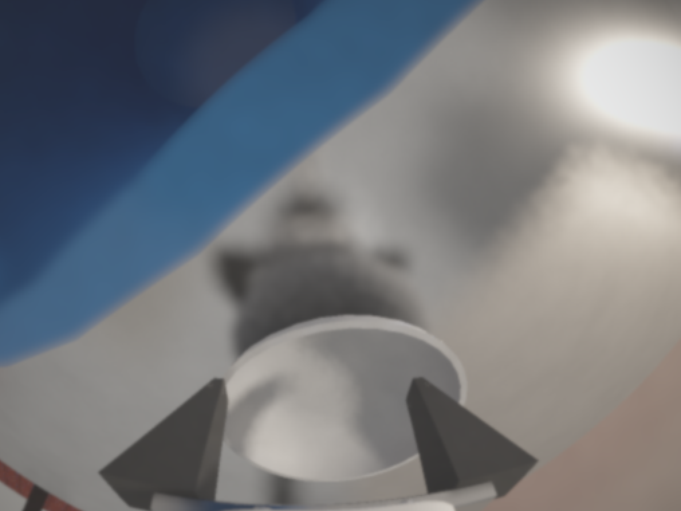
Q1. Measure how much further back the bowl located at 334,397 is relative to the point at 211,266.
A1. The gap is 3.1 cm.

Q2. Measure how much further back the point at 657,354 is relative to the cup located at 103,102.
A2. The gap is 13.9 cm.

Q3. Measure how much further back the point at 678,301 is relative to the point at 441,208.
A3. The gap is 5.4 cm.

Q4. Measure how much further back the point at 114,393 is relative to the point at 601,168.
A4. The gap is 2.3 cm.

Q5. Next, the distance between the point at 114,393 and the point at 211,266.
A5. About 10.9 cm, straight-line.

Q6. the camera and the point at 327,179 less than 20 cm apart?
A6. yes

